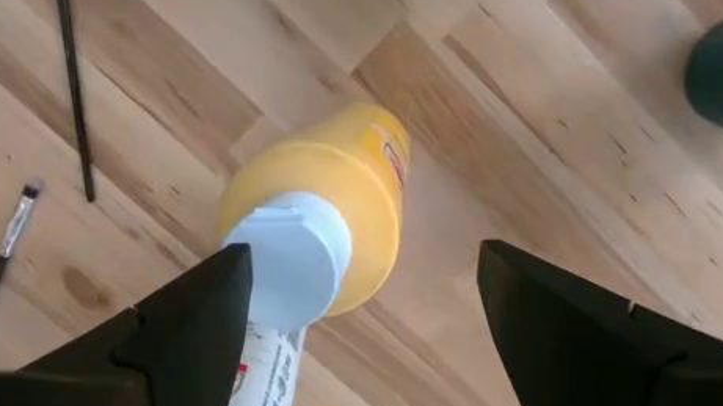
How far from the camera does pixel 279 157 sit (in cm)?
12.5

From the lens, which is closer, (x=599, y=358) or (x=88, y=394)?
(x=88, y=394)

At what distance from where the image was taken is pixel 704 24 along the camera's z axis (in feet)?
0.817

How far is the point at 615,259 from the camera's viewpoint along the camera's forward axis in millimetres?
287

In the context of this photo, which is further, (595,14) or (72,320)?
(72,320)

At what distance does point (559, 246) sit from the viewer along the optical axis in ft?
0.931

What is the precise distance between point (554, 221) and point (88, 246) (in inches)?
10.08

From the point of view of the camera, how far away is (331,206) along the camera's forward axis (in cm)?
11.8

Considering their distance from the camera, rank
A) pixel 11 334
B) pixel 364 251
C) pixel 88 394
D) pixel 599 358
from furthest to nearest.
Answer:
pixel 11 334, pixel 364 251, pixel 599 358, pixel 88 394

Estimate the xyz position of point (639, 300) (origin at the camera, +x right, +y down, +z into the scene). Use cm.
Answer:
(15.3, 5.3, 29.5)

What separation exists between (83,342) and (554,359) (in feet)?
0.223

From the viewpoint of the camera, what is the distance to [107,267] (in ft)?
0.921

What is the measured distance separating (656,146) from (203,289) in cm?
26.0

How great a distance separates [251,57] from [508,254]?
18.8 centimetres

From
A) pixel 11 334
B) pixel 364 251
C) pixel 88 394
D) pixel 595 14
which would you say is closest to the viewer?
pixel 88 394

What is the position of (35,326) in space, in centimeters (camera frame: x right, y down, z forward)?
(-19.4, 7.4, 29.2)

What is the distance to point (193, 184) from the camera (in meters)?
0.267

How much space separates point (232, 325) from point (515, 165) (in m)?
0.210

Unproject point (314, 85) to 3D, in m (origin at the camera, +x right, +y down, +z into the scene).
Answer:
(-0.024, -0.059, 0.252)

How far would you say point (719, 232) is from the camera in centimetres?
28.4

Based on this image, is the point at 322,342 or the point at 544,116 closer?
the point at 544,116

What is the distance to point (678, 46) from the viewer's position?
0.826 feet

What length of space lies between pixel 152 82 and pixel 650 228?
0.272 metres
